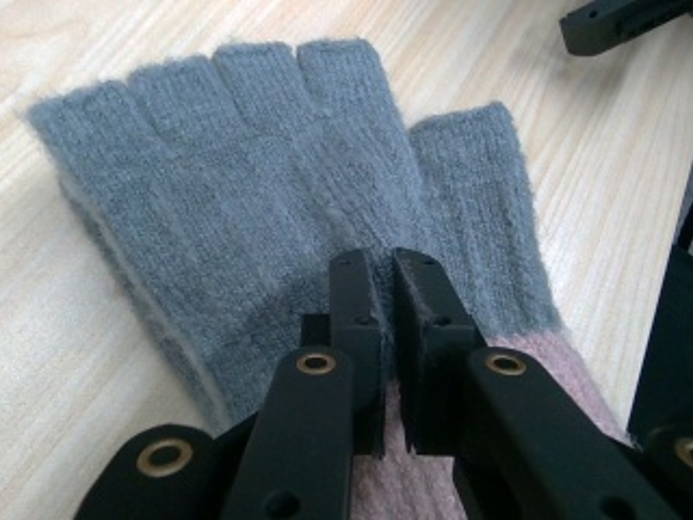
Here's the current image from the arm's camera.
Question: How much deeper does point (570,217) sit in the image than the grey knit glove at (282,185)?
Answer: approximately 5.4 centimetres

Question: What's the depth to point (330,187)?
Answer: approximately 13.1 centimetres

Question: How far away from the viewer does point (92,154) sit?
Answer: approximately 11.4 centimetres

